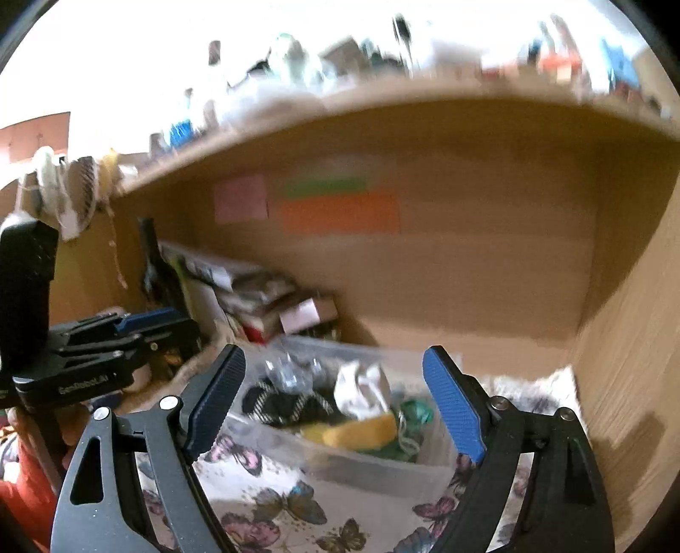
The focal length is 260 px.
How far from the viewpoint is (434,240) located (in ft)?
1.174

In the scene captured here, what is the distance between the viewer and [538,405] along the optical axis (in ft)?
0.769

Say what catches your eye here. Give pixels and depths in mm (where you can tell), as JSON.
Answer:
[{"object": "clear plastic bin", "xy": [383, 469]}, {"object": "white cloth", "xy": [361, 388], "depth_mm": 242}, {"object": "side panel", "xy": [630, 362]}, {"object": "butterfly-print cloth", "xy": [272, 503], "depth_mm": 186}, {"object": "yellow-and-green sponge", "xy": [361, 432], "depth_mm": 193}]

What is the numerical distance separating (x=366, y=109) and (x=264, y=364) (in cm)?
31.8

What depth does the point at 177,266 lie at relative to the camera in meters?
0.405

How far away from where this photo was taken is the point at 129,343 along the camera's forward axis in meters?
0.118

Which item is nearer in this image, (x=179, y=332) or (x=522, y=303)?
(x=179, y=332)

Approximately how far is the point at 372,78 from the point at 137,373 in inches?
21.34

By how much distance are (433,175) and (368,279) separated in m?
0.193

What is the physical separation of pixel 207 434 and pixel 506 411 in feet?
0.314

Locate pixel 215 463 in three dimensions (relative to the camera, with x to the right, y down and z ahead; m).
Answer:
(-0.139, 0.213, 0.232)

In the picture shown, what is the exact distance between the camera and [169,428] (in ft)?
0.186

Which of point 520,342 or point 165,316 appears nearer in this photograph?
point 165,316

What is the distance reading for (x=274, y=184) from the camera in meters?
0.434

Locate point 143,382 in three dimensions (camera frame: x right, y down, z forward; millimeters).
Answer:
(-358, 188, 371)

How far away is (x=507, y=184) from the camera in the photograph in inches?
11.06

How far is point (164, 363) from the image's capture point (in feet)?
1.416

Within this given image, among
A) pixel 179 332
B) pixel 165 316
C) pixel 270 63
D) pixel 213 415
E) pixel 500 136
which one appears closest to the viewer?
pixel 213 415
